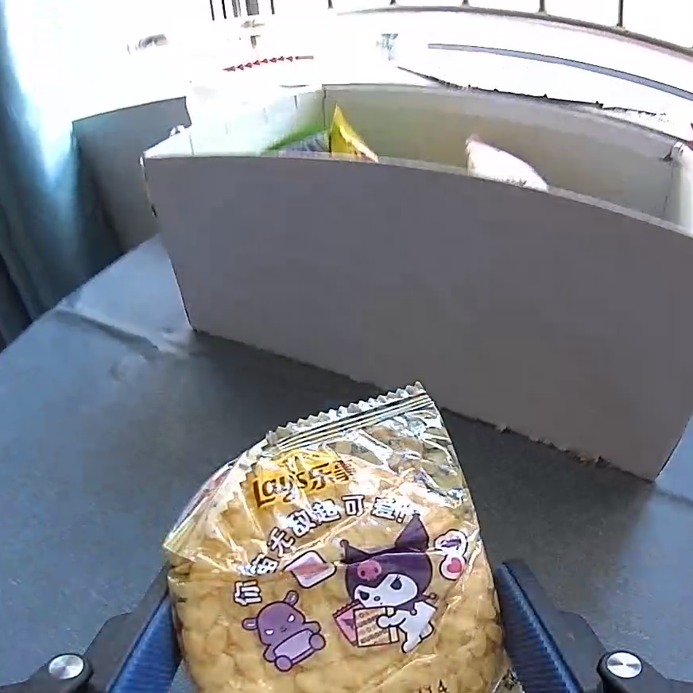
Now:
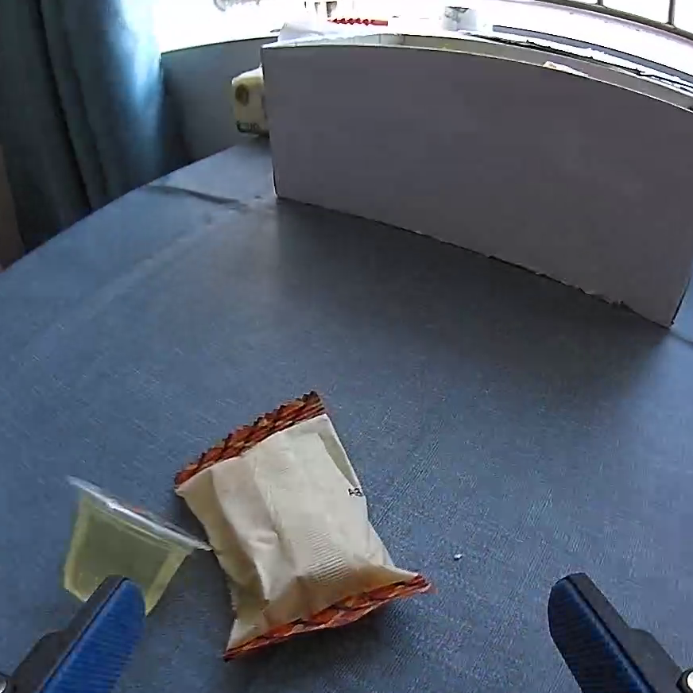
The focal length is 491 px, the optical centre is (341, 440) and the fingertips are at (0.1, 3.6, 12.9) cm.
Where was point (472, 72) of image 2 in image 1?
[396, 190]
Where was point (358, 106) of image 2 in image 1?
[262, 234]
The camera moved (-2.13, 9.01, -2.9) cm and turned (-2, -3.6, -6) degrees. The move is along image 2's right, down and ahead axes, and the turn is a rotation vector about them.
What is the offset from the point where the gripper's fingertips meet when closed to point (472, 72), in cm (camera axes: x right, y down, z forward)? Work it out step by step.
Match in image 1: (396, 190)
Lens distortion: too large to triangulate
Estimated depth ≈ 18.8 cm
Right of the camera ≈ 6.6 cm
Down from the camera ≈ -18.5 cm
From the fingertips = (right, down, depth) - fingertips = (6.6, -18.5, 18.8) - (0.1, 3.6, 12.9) = (6.5, -22.1, 5.9) cm
Between the fingers? no
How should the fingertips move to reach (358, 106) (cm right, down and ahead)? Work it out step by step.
Match in image 1: (262, 234)
Lens distortion: too large to triangulate
Estimated depth ≈ 24.3 cm
Right of the camera ≈ 1.0 cm
Down from the camera ≈ -20.0 cm
From the fingertips = (right, down, depth) - fingertips = (1.0, -20.0, 24.3) - (0.1, 3.6, 12.9) = (0.9, -23.6, 11.4) cm
Between the fingers? no
